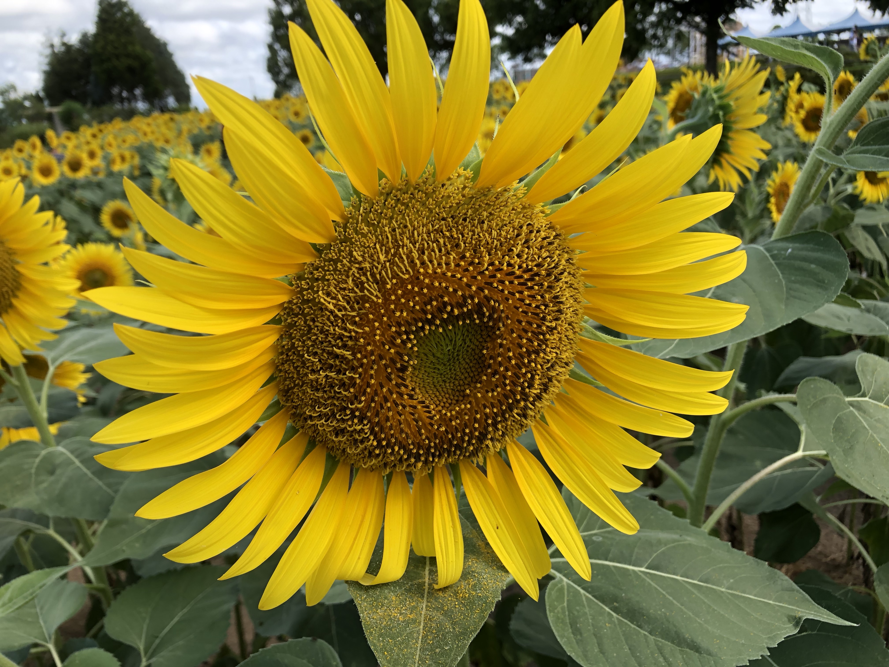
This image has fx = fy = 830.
From the camera, how far is the yellow petal at (175, 310)? 32.5 cm
Please tell me the depth of the green leaf at (771, 290) as seen from the camera. 42.1 cm
The brown disk florets at (429, 325) — depth? 36.7 cm
What's the distance to the green stem at (715, 437) from the camera position? 50.9 cm
Where along the depth axis is the point at (27, 236), counting from the camera? 62.2 cm
how far is the green stem at (715, 437) from the green leaf at (771, 290) in real life 12.2 cm
Could you check if the point at (210, 330) is closer to the camera than 20 cm? Answer yes or no. no
For this image, determine the depth of the point at (548, 138). 34.5 cm
